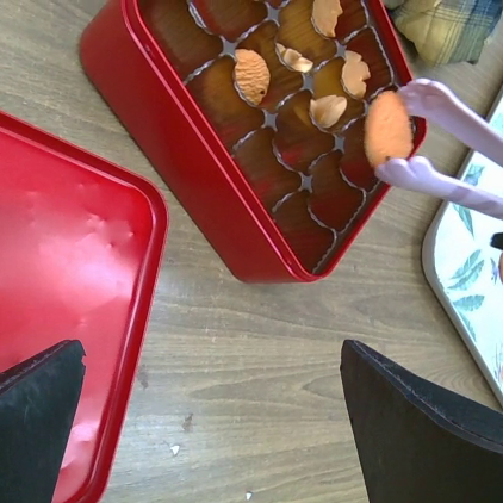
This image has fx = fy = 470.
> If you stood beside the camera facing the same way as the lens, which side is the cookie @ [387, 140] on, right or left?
right
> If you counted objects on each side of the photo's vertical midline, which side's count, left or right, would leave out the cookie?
left
